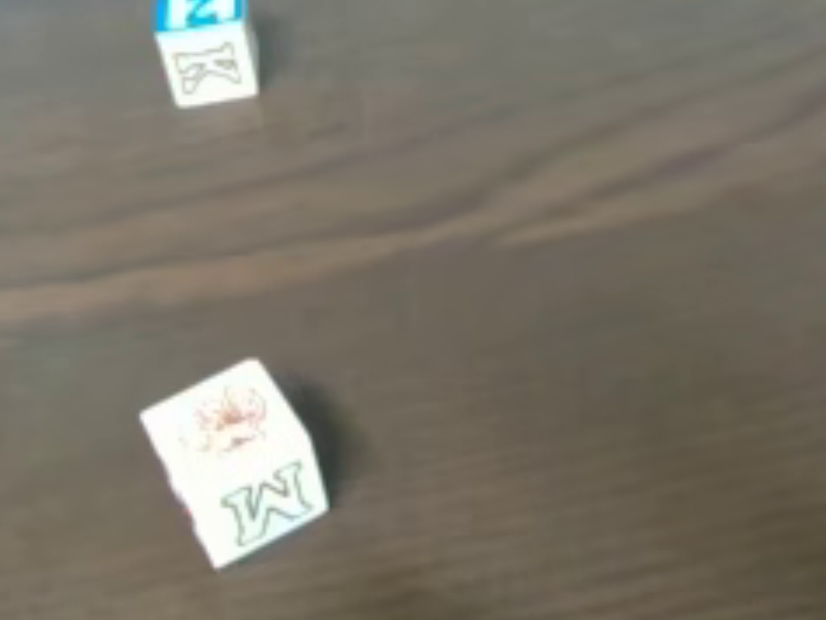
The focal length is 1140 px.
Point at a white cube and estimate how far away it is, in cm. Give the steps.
Location: (208, 43)
Edge pixels: (157, 49), (254, 33)
Span in pixels = √((254 − 157)² + (49 − 33)²) = 98 px
Physical span ≈ 3.2 cm
Depth = focal length × physical span / span in pixels = 1140 × 3.2 / 98 = 37.2 cm
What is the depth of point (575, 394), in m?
0.28
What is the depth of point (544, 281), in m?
0.31
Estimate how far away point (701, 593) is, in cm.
23.9
